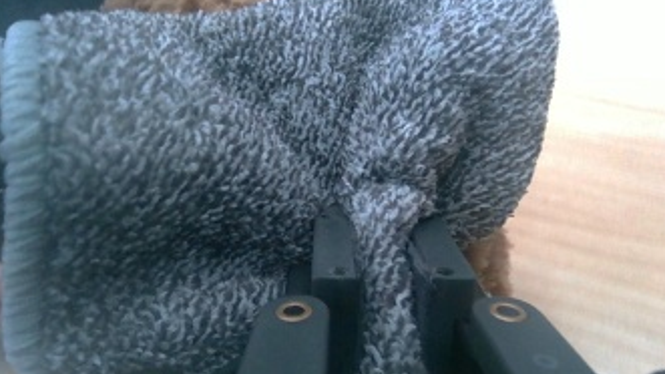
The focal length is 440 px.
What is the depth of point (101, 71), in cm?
8.0
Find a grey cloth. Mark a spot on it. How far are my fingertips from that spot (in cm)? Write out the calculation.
Where the fingertips would meet: at (371, 242), depth ≈ 11.2 cm
Grey cloth: at (264, 155), depth ≈ 9.3 cm
Forward = object depth - fingertip depth = 9.3 - 11.2 = -1.9 cm
Right of the fingertips ≈ -2.4 cm
Down from the fingertips ≈ -1.9 cm
Straight-line distance = √(forward² + right² + down²) = √((-1.9)² + (-2.4)² + (-1.9)²) = 3.6 cm
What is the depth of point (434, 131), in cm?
9.2
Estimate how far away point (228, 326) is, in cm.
9.3
